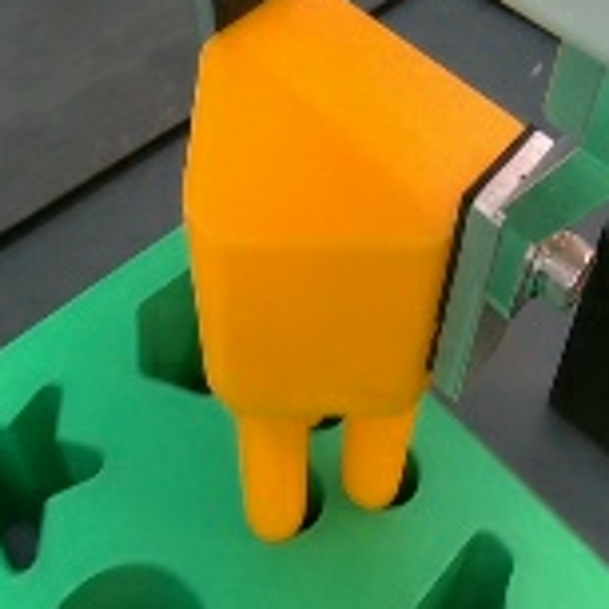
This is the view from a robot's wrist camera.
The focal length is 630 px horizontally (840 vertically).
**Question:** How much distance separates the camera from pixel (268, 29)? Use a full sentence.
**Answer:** Pixel (268, 29) appears at a camera distance of 5.4 in.

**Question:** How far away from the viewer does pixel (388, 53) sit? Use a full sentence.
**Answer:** Pixel (388, 53) lies at roughly 5.2 in from the camera.

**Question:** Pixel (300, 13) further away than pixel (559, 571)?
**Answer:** No.

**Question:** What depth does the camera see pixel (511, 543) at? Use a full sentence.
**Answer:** The camera sees pixel (511, 543) at a depth of 7.3 in.

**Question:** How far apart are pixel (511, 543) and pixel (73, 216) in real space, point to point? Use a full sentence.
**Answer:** The segment joining pixel (511, 543) and pixel (73, 216) has a length of 10.8 in.

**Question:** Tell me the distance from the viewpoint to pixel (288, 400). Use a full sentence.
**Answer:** Measured from the camera, pixel (288, 400) is 5.1 in away.

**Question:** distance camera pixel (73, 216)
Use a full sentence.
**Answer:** Pixel (73, 216) is at a depth of 14.1 in.

